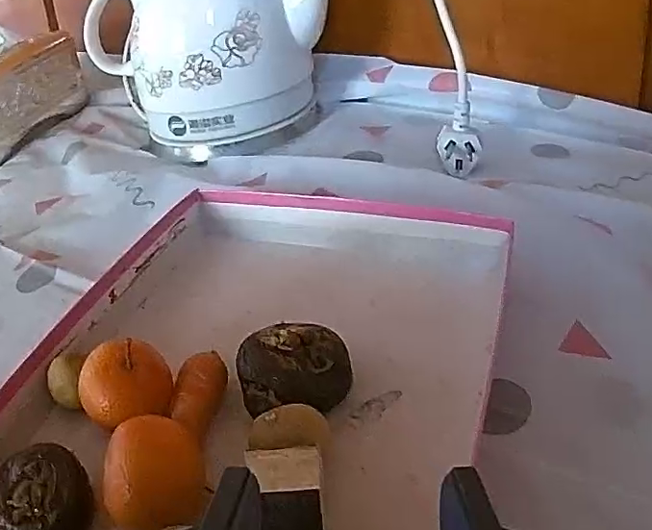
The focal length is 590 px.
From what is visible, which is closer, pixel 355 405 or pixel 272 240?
pixel 355 405

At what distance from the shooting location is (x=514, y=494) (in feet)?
0.641

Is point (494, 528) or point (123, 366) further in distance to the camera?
point (123, 366)

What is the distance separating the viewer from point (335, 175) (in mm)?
382

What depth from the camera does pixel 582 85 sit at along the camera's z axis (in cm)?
45.6

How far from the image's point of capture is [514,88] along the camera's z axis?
1.485 ft

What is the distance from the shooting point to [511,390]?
237 millimetres

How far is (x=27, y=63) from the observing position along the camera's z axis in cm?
55.1

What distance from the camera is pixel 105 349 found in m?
0.222

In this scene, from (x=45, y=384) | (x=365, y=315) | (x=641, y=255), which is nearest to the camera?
(x=45, y=384)

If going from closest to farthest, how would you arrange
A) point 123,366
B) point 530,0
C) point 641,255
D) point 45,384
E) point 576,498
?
1. point 576,498
2. point 123,366
3. point 45,384
4. point 641,255
5. point 530,0

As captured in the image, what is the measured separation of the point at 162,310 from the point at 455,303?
0.489 ft

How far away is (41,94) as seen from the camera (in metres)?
0.578

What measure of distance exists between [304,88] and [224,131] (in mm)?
78

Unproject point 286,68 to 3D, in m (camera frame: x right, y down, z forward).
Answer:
(-0.032, -0.155, 0.448)

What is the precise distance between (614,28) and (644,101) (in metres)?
0.067

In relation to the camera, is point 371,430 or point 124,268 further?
point 124,268

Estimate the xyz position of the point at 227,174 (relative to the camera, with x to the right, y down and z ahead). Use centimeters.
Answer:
(-7.1, -6.6, 42.0)

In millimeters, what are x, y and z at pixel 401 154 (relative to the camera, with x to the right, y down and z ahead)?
(55, -82, 428)

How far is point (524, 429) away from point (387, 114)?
1.118 feet

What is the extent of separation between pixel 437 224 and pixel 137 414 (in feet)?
0.574

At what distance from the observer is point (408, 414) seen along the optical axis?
0.753ft

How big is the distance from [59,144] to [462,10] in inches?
15.73
